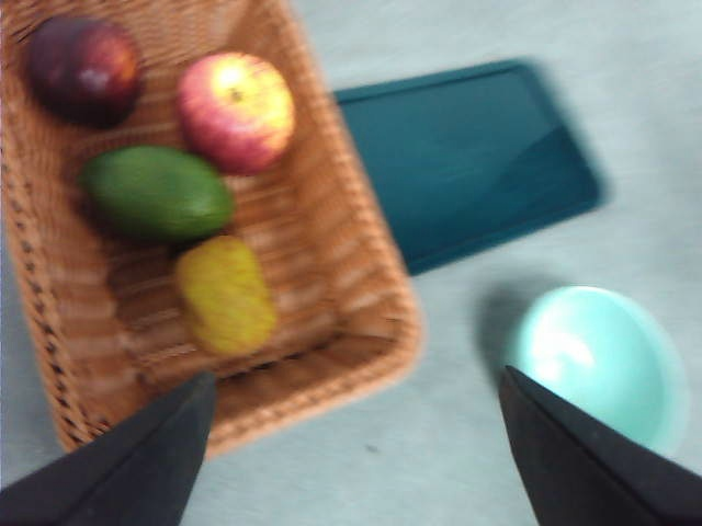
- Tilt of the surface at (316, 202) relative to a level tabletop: 66 degrees
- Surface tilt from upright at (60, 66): 60 degrees
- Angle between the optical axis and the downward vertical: 26 degrees
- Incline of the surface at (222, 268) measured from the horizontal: 7 degrees
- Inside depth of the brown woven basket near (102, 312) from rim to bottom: 54 mm
